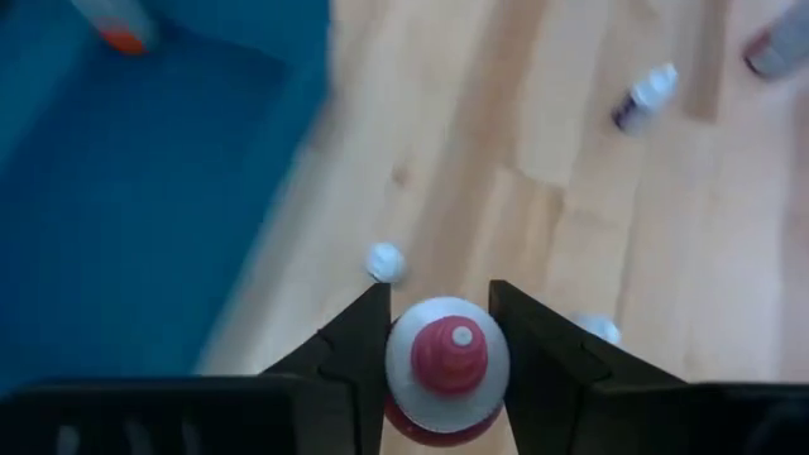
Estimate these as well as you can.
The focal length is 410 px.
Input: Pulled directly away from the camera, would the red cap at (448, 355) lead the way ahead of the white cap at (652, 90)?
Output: no
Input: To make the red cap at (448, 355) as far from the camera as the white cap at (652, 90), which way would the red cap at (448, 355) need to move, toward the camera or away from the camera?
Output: away from the camera
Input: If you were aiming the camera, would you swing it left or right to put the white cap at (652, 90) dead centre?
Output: right
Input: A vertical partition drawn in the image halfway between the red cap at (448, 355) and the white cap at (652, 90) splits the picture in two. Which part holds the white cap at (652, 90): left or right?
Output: right
